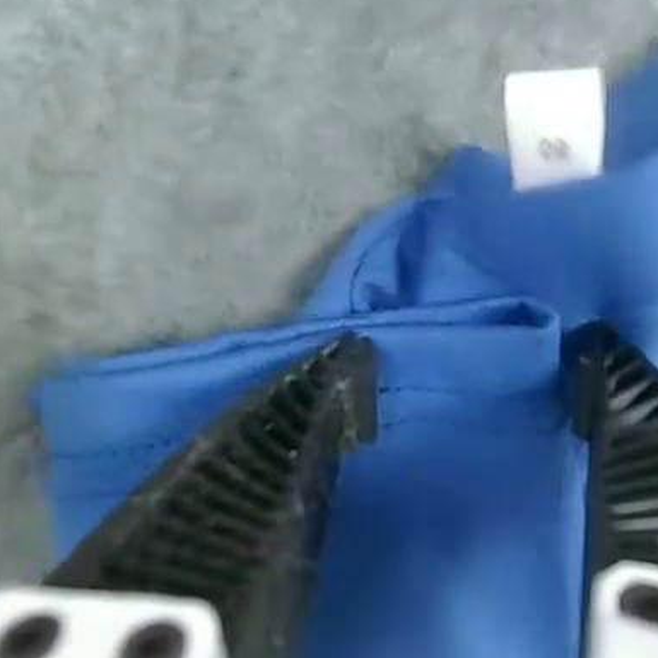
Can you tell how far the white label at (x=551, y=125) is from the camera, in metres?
Maybe 0.136 metres.
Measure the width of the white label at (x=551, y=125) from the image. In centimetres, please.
1.7 centimetres, roughly.
